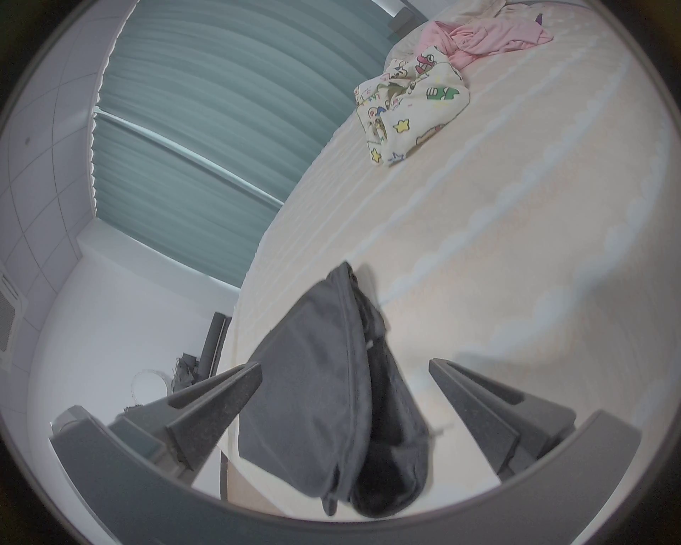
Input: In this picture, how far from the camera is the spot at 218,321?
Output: 2.089m from the camera.
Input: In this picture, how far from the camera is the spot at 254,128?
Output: 1.133m from the camera.
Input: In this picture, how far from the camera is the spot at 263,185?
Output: 1.495m from the camera.
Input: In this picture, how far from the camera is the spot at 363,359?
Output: 0.129m from the camera.
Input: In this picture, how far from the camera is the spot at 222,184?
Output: 1.439m from the camera.
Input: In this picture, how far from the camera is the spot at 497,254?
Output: 0.096m from the camera.
